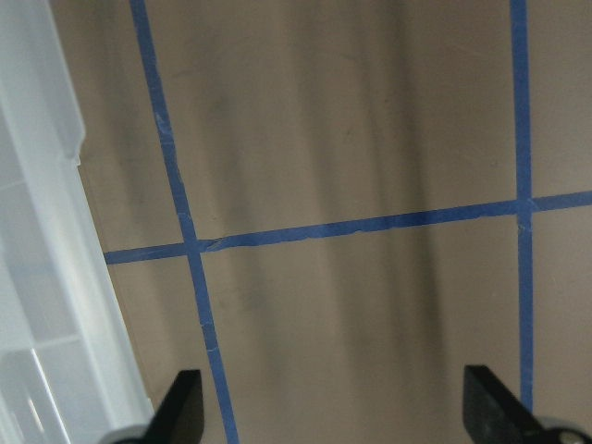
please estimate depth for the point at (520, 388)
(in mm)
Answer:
around 335 mm
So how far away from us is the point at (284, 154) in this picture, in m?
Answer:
around 0.296 m
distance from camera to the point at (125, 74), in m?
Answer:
around 0.287 m
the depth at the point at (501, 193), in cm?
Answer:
around 29.7 cm
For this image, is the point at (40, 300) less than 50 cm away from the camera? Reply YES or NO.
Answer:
YES
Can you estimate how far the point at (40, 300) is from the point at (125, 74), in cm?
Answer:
around 17.8 cm
